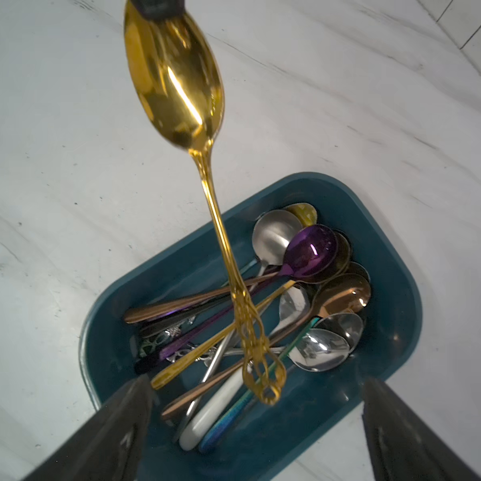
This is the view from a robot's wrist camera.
Relative to where the hand is now, is the purple spoon located at 312,247 left or right?
Answer: right
Is the gripper going to be short of the purple spoon located at 312,247 even after moving 0.11 m in the direction it points?
Answer: Yes
